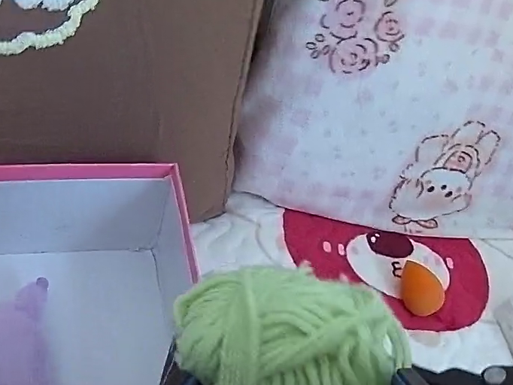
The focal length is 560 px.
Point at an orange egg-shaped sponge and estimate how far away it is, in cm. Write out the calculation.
Location: (423, 292)
Edge pixels: (422, 265), (422, 316)
Size in pixels = 316 - 265 = 51 px
True size ≈ 4.8 cm
Depth = focal length × true size / size in pixels = 560 × 4.8 / 51 = 52.7 cm
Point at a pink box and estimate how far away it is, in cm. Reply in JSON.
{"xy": [105, 231], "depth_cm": 42.3}
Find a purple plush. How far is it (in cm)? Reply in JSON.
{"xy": [1, 344], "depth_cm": 33.7}
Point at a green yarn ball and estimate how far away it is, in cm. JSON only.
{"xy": [297, 357], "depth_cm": 13.0}
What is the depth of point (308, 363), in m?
0.13
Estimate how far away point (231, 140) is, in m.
0.46
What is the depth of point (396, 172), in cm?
51.2
